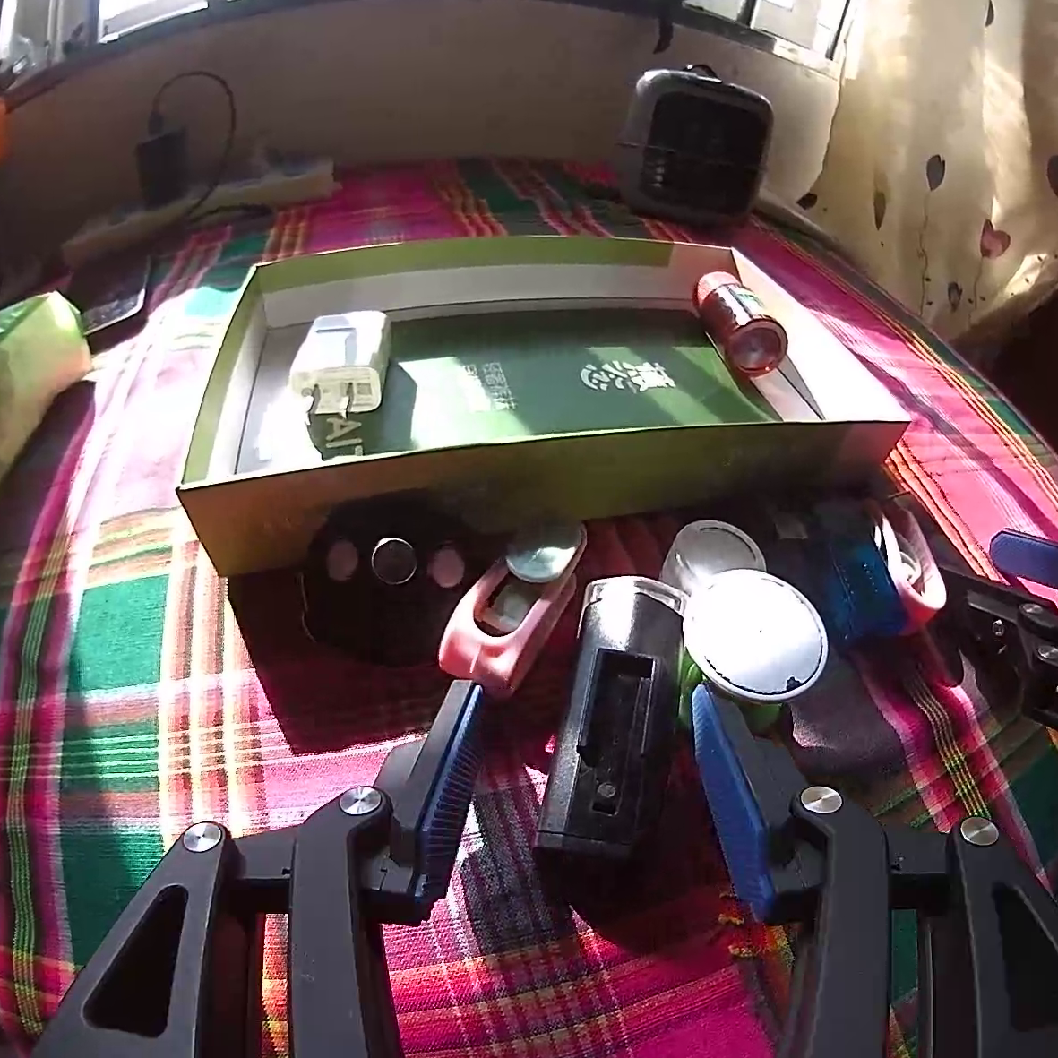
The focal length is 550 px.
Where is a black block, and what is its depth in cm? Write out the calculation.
Position in the image: (615, 714)
Edges: (567, 709), (674, 732)
Span in the image = √((674 - 567)² + (732 - 709)²) = 109 px
Physical span ≈ 2.3 cm
Depth = focal length × physical span / span in the image = 550 × 2.3 / 109 = 11.6 cm
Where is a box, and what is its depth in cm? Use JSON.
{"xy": [534, 472], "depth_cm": 14.1}
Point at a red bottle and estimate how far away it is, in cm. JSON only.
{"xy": [744, 324], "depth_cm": 21.2}
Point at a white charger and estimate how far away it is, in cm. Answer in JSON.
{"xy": [341, 360], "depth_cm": 16.7}
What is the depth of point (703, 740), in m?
0.106
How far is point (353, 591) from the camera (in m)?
0.119
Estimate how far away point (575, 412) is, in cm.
19.7
